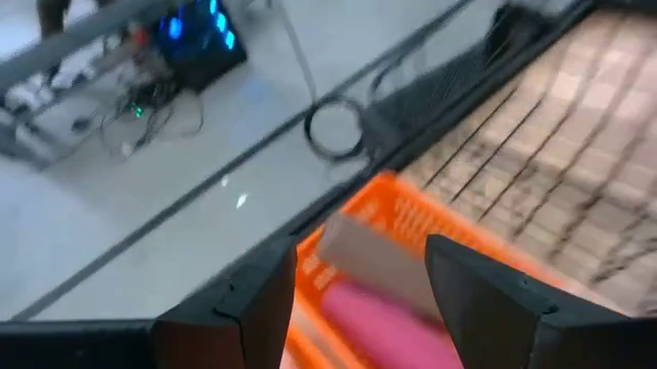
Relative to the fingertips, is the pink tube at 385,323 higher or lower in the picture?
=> lower
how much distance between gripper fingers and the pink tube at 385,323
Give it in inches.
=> 4.6
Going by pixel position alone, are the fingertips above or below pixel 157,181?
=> below
